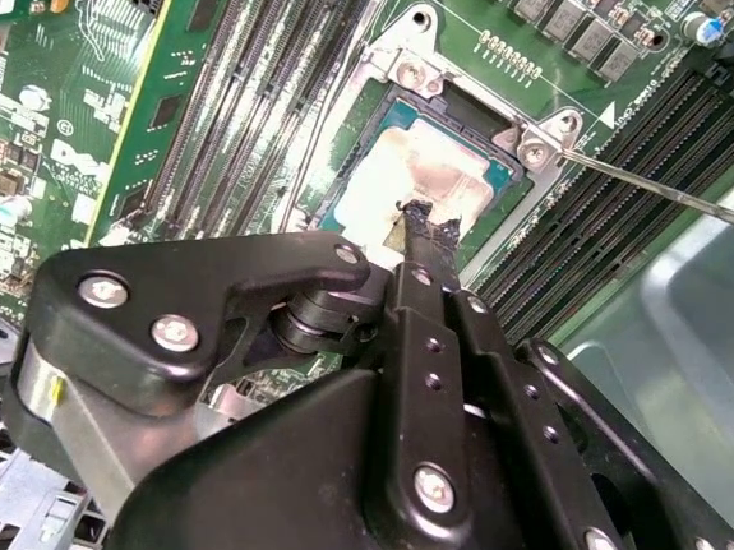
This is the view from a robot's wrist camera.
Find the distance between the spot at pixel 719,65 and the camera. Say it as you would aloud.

Five inches

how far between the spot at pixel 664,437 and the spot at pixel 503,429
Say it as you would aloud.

Four inches

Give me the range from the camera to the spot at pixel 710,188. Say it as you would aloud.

Seven inches

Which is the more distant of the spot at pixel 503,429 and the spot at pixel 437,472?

The spot at pixel 503,429

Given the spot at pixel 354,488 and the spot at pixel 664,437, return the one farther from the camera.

The spot at pixel 664,437

